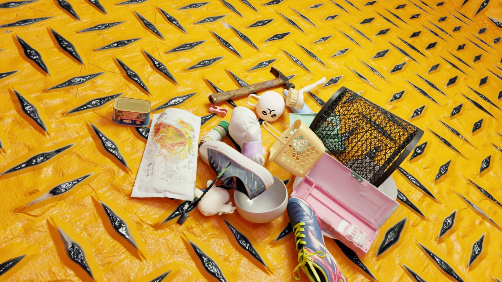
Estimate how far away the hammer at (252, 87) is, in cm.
118.8
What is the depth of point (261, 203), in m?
0.858
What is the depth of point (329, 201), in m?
0.966
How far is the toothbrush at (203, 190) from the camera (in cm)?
90.5
